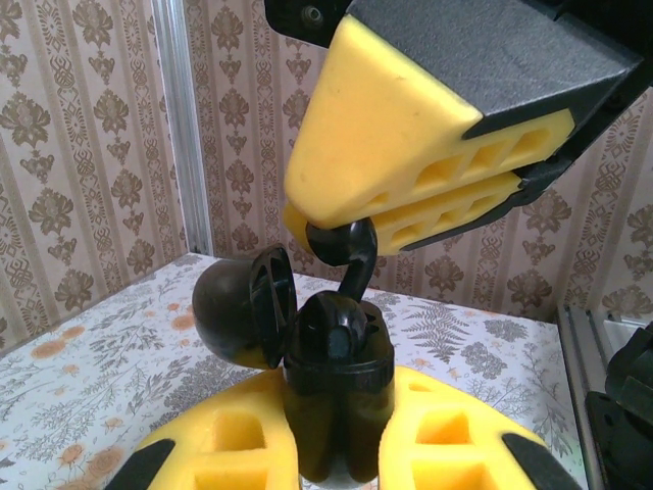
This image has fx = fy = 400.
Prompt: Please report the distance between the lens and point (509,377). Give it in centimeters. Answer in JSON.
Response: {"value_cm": 49.9}

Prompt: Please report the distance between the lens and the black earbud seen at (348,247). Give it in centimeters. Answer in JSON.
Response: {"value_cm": 8.7}

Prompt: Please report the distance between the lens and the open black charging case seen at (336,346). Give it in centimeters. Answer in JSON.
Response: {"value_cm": 7.8}

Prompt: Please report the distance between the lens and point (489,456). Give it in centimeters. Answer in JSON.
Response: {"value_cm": 6.5}

